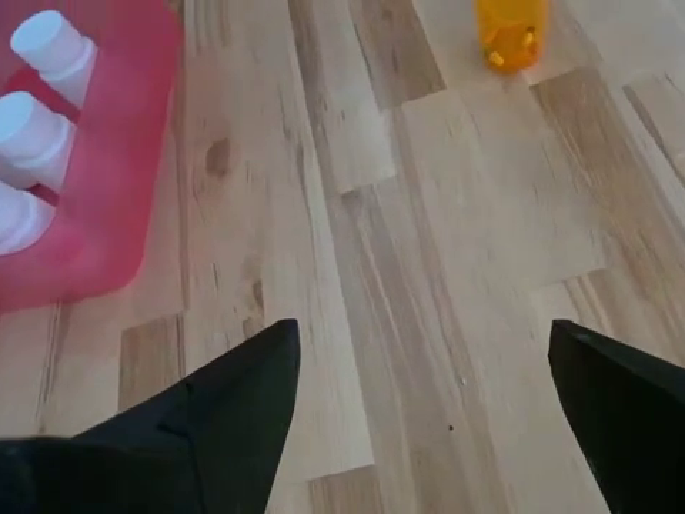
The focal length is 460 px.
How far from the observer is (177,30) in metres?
0.385

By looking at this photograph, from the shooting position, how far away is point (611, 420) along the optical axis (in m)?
0.078

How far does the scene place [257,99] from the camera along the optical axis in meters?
0.326

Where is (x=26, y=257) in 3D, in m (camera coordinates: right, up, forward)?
(-0.155, 0.000, 0.241)

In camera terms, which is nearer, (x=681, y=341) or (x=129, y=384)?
(x=681, y=341)

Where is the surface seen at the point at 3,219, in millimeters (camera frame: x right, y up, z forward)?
(-171, 19, 251)

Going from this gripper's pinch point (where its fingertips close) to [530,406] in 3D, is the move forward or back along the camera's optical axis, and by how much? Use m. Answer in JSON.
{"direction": "forward", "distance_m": 0.083}

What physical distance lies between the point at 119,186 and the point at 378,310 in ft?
0.562

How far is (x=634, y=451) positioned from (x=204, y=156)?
30.0 centimetres

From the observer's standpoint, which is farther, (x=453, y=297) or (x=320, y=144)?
(x=320, y=144)

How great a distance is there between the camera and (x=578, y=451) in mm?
178

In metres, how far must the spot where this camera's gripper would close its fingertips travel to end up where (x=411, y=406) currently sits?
0.111

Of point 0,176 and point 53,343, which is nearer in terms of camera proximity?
point 53,343

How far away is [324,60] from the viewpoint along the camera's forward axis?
322mm

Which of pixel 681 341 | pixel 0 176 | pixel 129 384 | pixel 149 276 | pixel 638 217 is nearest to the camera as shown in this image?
pixel 681 341

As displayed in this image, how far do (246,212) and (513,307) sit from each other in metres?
0.165

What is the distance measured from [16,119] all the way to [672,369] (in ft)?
1.045

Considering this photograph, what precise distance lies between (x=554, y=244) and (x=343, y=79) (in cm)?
17.8

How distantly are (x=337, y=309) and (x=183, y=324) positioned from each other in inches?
3.56

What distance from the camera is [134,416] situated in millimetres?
66

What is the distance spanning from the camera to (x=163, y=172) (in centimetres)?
32.4

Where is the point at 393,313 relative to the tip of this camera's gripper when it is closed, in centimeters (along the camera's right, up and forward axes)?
(0.5, -0.9, 12.1)

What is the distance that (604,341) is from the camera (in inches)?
3.42

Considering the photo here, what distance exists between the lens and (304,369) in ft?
0.760

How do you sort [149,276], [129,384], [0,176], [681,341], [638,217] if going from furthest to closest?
[0,176]
[149,276]
[129,384]
[638,217]
[681,341]

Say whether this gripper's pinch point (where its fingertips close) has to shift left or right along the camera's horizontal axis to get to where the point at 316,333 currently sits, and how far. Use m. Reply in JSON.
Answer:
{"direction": "left", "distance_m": 0.034}

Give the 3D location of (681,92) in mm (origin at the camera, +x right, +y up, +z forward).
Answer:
(180, 88, 228)
